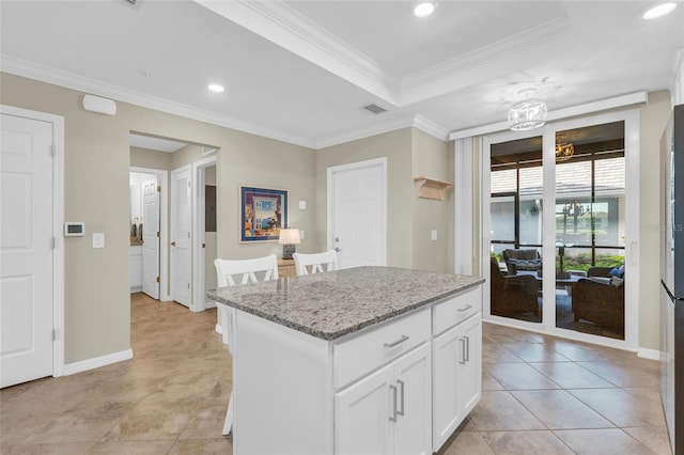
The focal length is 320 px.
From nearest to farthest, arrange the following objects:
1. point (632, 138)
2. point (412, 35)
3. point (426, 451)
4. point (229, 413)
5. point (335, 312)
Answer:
point (335, 312) < point (426, 451) < point (229, 413) < point (412, 35) < point (632, 138)

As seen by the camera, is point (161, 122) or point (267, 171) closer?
point (161, 122)

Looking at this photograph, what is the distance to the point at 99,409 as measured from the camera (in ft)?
6.91

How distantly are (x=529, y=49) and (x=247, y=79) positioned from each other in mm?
2247

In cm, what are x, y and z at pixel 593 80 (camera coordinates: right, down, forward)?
(218, -127, 274)

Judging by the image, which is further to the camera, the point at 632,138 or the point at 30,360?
the point at 632,138

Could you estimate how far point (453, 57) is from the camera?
2678 millimetres

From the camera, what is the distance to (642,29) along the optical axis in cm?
204

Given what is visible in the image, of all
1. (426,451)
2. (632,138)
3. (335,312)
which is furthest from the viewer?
(632,138)

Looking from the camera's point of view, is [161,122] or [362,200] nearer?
[161,122]

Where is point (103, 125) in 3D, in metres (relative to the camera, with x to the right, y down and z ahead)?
(-2.11, -0.90, 2.79)

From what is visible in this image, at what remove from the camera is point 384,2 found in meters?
2.03

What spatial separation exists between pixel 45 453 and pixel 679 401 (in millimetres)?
3347

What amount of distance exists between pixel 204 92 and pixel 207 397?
2.60m

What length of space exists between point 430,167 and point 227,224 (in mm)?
2555

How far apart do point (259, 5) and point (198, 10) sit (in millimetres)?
374

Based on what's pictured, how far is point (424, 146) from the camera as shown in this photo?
3834 millimetres

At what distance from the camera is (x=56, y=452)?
5.62ft

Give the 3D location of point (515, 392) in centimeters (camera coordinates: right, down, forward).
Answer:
(126, 120, 230)

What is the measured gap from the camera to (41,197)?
2520mm

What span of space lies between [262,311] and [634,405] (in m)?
2.60

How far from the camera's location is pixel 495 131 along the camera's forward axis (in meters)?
3.83

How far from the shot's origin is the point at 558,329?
138 inches
